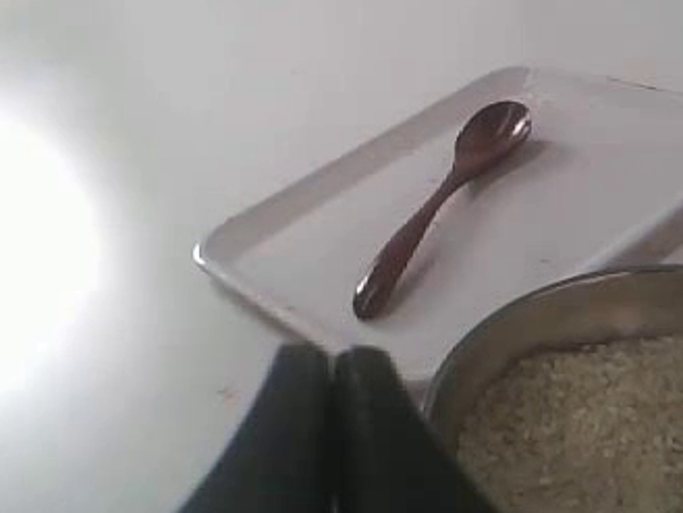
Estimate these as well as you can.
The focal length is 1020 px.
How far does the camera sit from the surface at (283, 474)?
Around 0.085 m.
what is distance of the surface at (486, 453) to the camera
Around 0.330 m.
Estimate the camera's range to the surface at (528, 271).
Around 0.462 m.
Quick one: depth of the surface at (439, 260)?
Around 0.485 m.
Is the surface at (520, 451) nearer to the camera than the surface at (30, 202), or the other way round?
The surface at (520, 451).
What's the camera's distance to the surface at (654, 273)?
Around 0.346 m.
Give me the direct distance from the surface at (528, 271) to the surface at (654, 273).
Around 0.118 m.
